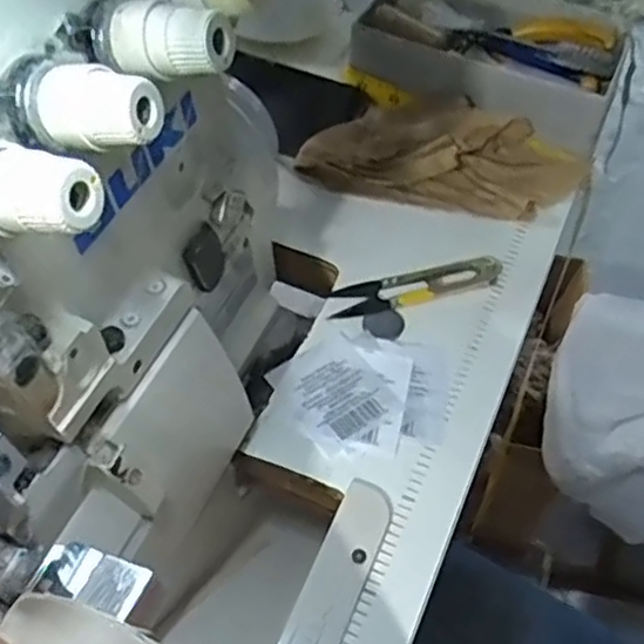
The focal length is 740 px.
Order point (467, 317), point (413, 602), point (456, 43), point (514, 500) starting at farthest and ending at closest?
point (514, 500) → point (456, 43) → point (467, 317) → point (413, 602)

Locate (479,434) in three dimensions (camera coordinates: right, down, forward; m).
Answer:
(0.081, 0.058, 0.378)

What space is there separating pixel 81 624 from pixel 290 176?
33.0 cm

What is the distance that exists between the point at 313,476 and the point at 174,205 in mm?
145

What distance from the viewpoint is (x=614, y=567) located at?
109.8 centimetres

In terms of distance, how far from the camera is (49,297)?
9.71 inches

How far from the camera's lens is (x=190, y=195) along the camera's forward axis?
1.032ft

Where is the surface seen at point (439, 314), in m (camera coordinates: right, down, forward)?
(0.067, -0.004, 0.419)

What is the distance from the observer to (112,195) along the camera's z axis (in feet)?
0.876

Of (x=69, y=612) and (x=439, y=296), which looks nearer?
(x=69, y=612)

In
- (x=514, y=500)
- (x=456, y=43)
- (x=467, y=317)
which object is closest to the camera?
(x=467, y=317)

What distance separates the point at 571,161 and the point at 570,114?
31 millimetres

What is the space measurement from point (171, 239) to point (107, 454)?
92 millimetres

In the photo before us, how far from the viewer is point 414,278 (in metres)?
0.436

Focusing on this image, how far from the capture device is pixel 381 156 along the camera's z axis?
477 mm

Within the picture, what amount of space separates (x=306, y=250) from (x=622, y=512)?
1.906ft

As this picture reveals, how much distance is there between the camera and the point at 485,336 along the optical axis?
0.416 metres

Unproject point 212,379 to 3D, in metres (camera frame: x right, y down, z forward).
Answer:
(-0.048, 0.025, 0.329)

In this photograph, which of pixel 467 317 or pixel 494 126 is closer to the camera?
pixel 467 317

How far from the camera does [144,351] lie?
285 millimetres

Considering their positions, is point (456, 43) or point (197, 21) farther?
point (456, 43)

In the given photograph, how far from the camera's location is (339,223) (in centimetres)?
47.0

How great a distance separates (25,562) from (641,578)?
3.573 feet
